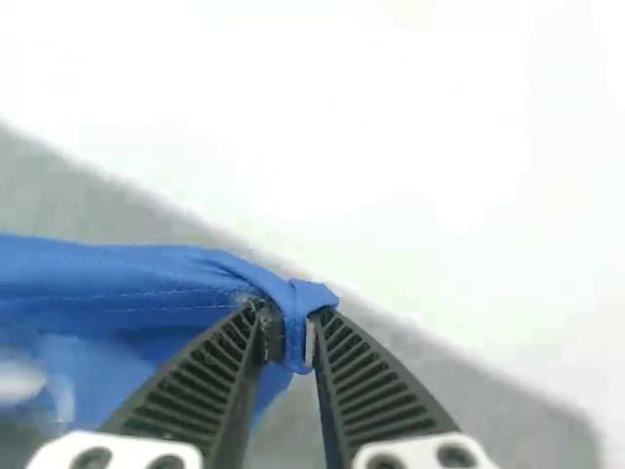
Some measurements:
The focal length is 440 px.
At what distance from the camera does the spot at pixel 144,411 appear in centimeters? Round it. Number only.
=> 8
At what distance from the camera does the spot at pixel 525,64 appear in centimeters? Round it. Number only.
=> 46
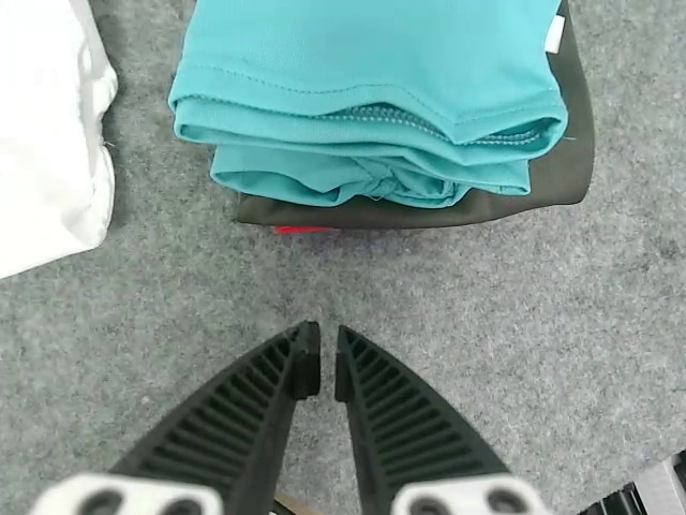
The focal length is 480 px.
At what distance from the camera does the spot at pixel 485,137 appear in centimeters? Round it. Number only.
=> 18
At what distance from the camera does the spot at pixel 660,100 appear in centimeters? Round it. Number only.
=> 28
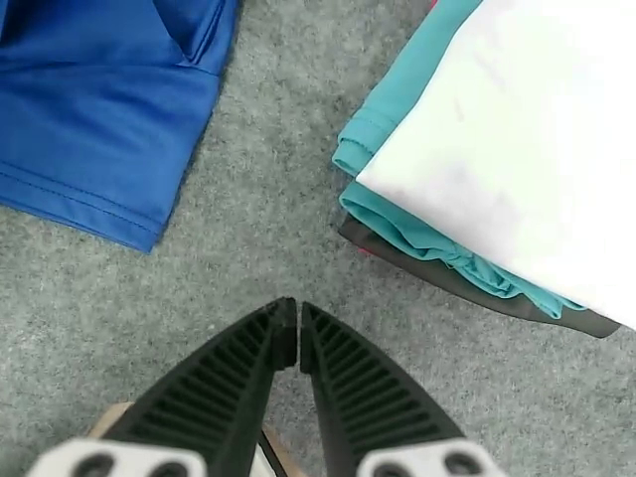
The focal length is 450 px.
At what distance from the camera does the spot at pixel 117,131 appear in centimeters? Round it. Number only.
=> 23
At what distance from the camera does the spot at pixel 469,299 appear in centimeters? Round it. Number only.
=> 24
